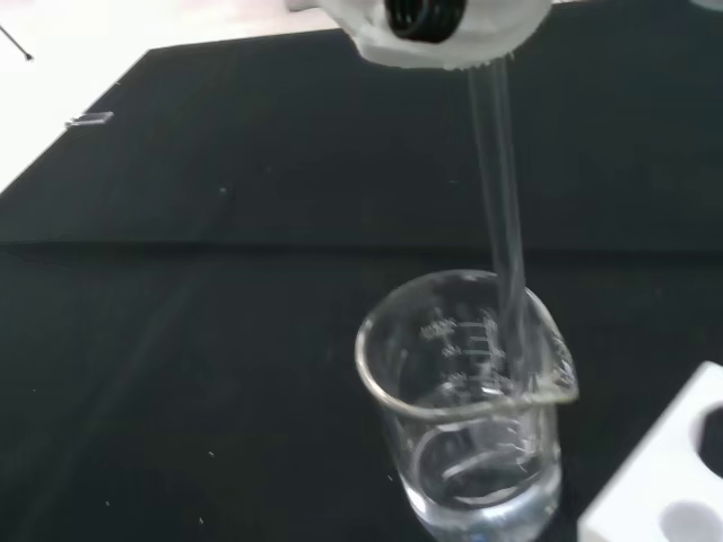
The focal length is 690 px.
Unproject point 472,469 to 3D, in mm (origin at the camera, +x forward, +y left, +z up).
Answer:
(247, -39, -71)

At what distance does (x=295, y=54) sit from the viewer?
68.3cm

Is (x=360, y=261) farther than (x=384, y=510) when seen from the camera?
Yes

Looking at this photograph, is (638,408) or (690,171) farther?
(690,171)

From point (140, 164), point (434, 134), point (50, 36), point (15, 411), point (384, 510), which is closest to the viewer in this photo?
point (384, 510)

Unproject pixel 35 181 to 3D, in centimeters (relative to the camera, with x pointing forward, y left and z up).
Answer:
(61.2, 28.9, 8.0)

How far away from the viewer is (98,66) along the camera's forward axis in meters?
2.794

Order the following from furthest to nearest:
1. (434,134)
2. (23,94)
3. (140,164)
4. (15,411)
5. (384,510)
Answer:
(23,94) > (140,164) > (434,134) > (15,411) > (384,510)

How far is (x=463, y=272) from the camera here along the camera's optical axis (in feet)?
0.843

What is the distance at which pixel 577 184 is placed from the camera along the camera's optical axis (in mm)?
435

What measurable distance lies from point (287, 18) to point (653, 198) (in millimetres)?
2504

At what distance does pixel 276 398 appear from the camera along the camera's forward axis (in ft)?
1.192

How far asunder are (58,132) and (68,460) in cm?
41.4

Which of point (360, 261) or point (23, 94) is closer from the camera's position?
point (360, 261)

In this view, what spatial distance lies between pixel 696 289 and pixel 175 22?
9.773 feet

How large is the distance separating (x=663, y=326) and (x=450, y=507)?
0.494 ft

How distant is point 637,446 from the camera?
29.7 cm

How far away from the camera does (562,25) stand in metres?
0.596

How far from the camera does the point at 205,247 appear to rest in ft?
1.568

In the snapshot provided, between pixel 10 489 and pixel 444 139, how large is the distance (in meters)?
0.354

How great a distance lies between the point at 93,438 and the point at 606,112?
389 millimetres

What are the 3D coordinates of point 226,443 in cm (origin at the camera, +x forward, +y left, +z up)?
(35.0, 7.0, -8.7)

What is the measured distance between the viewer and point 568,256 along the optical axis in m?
0.390
